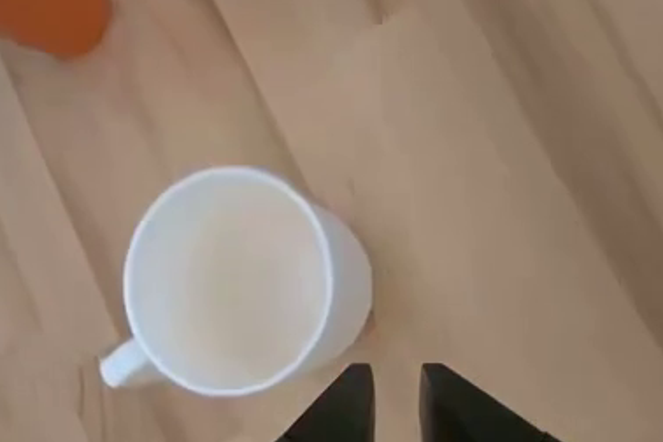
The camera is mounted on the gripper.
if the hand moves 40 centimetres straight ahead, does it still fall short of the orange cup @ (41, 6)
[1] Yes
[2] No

2

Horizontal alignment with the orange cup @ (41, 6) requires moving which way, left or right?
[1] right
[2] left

2

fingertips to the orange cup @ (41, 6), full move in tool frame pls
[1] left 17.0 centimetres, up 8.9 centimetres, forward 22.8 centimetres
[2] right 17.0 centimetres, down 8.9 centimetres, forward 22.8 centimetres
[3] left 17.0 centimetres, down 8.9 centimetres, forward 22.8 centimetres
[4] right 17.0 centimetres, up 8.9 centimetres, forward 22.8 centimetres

1

